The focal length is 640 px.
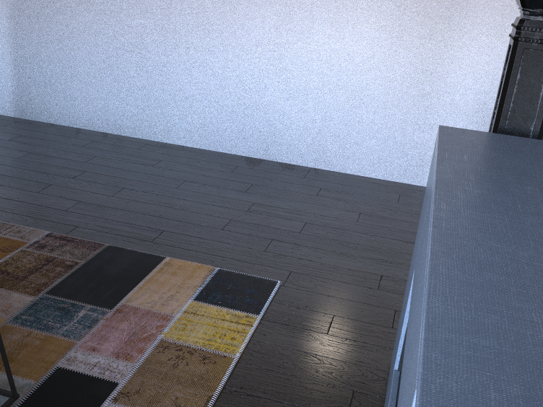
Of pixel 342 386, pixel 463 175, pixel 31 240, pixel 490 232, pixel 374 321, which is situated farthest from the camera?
pixel 31 240

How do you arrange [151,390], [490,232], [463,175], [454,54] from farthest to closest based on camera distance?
[454,54], [151,390], [463,175], [490,232]

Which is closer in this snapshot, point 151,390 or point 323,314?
point 151,390

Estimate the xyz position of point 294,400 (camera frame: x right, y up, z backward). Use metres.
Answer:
(0.07, -0.61, -1.97)

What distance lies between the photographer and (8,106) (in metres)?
4.79

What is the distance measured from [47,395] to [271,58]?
112 inches

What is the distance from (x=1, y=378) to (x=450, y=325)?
5.10 feet

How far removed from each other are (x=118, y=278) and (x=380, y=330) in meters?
1.06

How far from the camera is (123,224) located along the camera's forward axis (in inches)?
123

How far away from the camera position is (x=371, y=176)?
4.26 metres

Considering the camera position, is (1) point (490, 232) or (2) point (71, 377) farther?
(2) point (71, 377)

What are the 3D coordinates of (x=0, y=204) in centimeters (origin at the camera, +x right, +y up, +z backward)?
(-137, -1, -319)

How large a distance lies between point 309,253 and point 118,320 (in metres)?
1.06

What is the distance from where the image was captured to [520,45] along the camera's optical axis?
2.00 metres

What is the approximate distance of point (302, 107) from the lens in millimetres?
4230

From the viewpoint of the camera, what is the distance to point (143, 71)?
4430 millimetres

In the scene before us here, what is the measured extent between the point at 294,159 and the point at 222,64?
80 centimetres

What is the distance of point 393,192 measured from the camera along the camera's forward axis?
401cm

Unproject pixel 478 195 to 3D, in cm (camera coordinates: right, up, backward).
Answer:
(43, 2, -134)

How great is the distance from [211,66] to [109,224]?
162 centimetres

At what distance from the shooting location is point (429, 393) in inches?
26.7

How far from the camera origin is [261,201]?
11.9 feet

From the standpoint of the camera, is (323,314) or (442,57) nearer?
(323,314)
